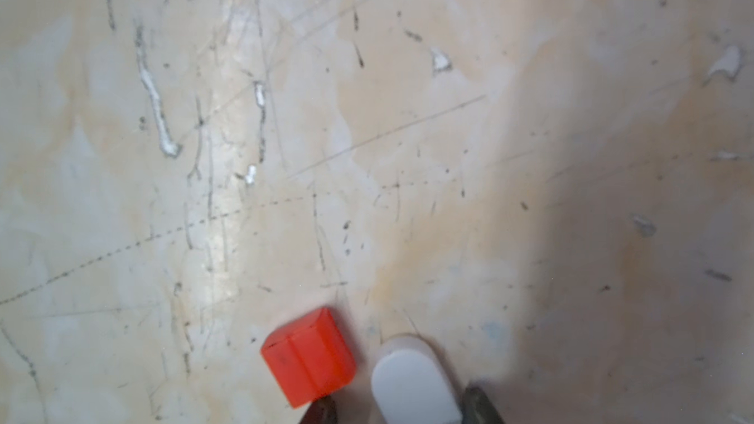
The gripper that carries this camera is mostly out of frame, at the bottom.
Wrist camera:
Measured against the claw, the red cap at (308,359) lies left.
